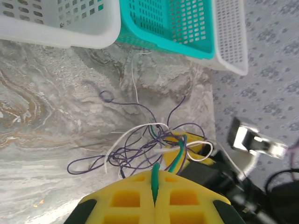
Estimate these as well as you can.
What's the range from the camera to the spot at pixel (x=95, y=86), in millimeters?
299
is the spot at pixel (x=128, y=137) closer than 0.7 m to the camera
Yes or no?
yes
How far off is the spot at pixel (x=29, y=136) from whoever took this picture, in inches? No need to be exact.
9
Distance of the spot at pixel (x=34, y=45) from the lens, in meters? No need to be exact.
0.24
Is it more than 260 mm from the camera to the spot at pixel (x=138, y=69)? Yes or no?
yes
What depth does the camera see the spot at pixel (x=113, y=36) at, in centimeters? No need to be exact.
20
